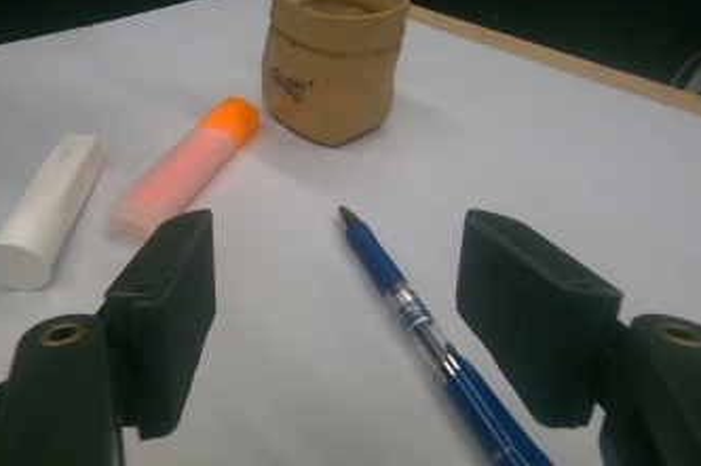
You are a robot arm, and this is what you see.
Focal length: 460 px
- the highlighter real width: 0.027m
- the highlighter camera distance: 0.235m
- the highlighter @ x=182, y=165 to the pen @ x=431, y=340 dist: 0.145m
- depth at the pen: 0.170m
